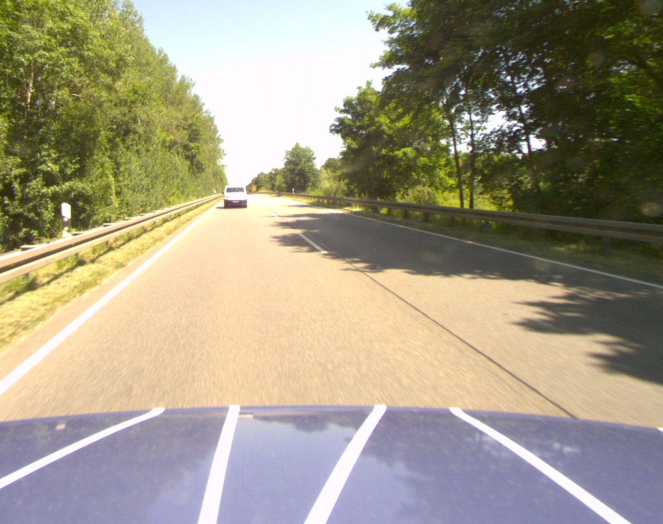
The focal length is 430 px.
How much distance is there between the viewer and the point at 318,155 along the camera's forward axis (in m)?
70.7

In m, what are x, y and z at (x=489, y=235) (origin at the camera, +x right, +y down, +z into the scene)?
(4.29, -0.85, 13.53)

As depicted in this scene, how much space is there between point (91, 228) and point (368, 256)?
1136 cm

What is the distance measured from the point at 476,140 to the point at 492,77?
196 inches

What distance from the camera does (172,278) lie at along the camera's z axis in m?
7.69

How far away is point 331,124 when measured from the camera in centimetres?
3325

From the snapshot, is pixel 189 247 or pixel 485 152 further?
pixel 485 152

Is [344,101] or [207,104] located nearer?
[344,101]

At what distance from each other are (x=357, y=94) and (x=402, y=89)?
47.9 feet

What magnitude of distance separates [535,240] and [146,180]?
58.8 ft

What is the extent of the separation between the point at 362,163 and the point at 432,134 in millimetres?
8775

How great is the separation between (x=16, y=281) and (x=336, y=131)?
98.3 feet

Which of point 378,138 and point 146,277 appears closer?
point 146,277

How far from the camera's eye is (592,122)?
12557mm

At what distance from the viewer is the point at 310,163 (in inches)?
2694

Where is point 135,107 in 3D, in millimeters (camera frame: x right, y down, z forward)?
(-9774, -7630, 19401)

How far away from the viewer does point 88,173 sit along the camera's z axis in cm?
1507

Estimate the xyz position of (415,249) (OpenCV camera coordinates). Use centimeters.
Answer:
(191, -33, 1129)

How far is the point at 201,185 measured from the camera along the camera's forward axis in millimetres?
51913

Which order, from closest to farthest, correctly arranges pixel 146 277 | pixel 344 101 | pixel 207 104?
1. pixel 146 277
2. pixel 344 101
3. pixel 207 104

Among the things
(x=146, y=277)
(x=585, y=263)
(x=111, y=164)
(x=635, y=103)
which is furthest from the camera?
(x=111, y=164)

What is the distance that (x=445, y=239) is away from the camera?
13.3m

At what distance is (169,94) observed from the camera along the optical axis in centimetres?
4177
